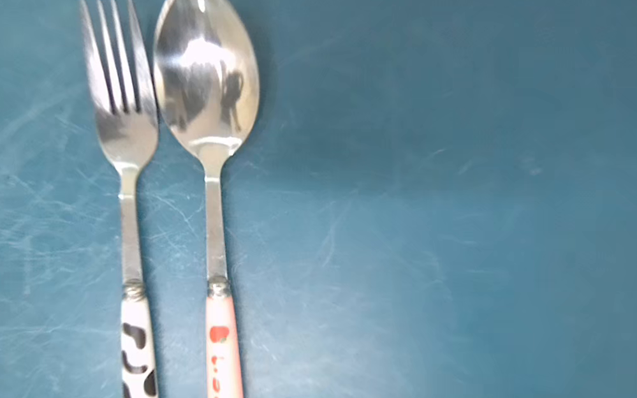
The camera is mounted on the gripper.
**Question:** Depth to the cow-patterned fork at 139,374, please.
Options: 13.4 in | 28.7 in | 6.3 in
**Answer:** 6.3 in

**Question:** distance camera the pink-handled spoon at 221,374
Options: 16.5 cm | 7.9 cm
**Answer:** 16.5 cm

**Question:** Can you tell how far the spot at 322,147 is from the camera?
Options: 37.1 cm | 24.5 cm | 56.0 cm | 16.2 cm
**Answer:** 16.2 cm

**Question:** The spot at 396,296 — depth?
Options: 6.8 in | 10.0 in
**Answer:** 6.8 in

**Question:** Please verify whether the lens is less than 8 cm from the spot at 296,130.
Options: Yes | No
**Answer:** No

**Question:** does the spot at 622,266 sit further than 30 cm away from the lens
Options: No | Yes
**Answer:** No

